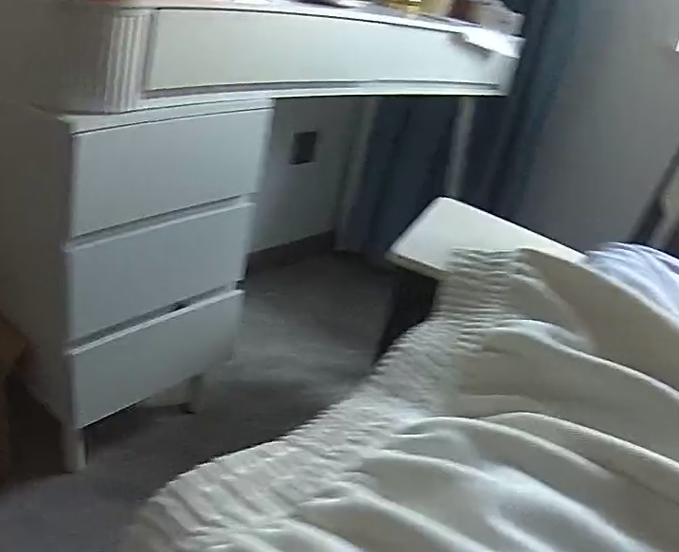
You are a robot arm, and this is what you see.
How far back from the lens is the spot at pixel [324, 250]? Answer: 212.7 cm
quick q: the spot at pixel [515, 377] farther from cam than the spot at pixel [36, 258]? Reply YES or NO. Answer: NO
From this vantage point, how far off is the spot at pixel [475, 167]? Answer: 188.3 cm
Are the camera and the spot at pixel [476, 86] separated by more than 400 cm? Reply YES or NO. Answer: NO
